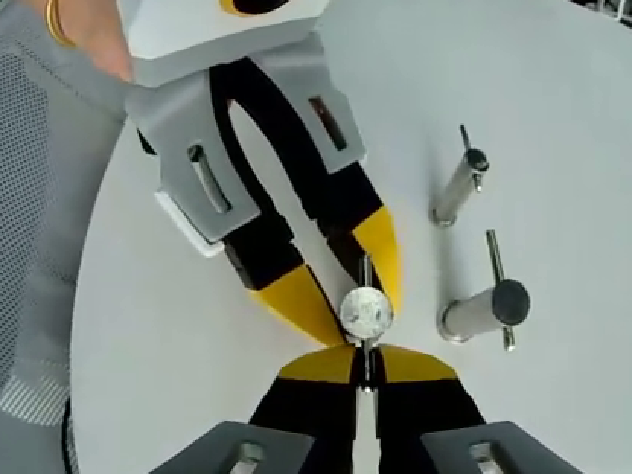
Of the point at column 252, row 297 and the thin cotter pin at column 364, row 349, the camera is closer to the thin cotter pin at column 364, row 349.
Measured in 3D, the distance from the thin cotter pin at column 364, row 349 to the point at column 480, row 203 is 14 centimeters.
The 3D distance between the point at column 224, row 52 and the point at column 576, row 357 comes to 25 centimeters.
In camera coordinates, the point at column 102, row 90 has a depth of 24 centimeters.
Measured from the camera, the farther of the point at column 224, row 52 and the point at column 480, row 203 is the point at column 480, row 203.
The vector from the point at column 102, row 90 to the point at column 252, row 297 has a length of 25 centimeters.
